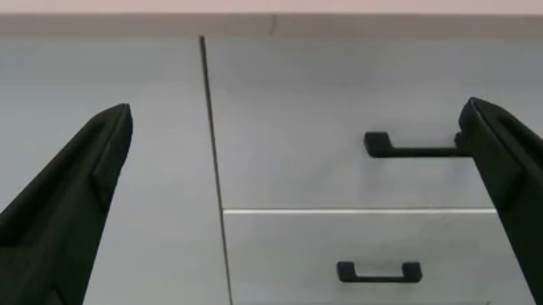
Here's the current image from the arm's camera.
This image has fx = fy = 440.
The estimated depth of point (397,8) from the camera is 0.282 m.
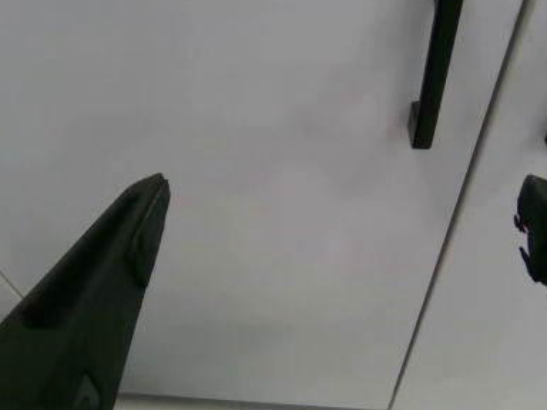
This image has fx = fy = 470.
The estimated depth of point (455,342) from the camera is 0.430 m.
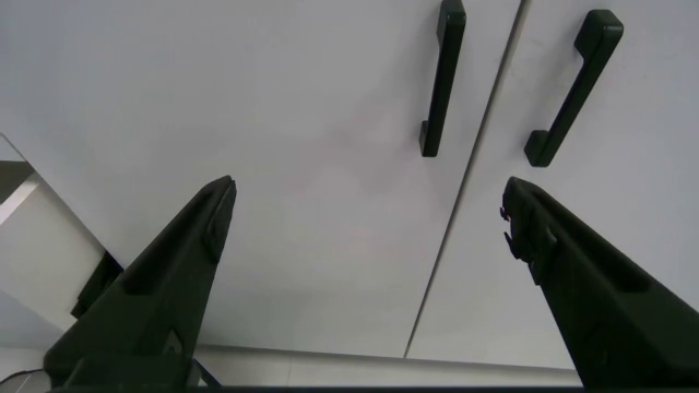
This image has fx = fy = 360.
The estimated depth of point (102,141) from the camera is 0.298 m.
